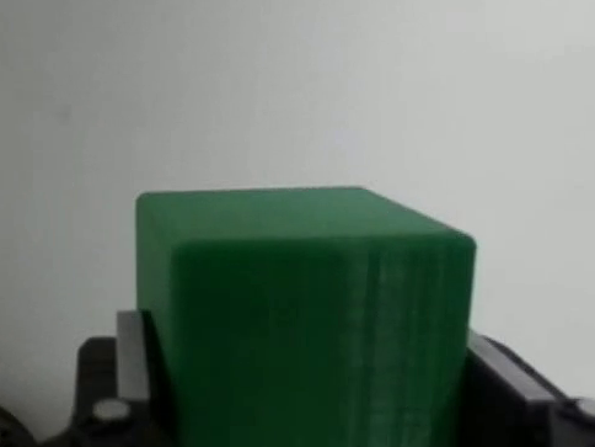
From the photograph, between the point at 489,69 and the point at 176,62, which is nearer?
the point at 176,62

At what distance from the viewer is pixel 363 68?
0.917ft

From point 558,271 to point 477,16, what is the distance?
0.101 m

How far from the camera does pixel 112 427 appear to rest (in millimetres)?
117

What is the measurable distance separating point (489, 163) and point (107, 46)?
13.5cm

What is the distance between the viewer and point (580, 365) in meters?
0.349

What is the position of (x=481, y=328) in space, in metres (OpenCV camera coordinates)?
(0.065, 0.039, 0.329)

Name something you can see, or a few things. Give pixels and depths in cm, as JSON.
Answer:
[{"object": "green block", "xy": [316, 370], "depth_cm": 14.5}]

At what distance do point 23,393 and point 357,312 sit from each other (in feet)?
0.597

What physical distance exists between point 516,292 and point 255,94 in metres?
0.126

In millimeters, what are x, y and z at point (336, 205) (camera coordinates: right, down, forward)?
(7, -4, 172)

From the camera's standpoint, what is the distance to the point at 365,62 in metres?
0.279

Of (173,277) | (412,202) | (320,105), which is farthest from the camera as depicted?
(412,202)

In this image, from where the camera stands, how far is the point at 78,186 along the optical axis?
265 millimetres

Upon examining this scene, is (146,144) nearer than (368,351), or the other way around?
(368,351)

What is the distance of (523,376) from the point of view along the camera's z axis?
150 millimetres

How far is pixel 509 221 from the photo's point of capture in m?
0.316

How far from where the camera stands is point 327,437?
14.8 centimetres
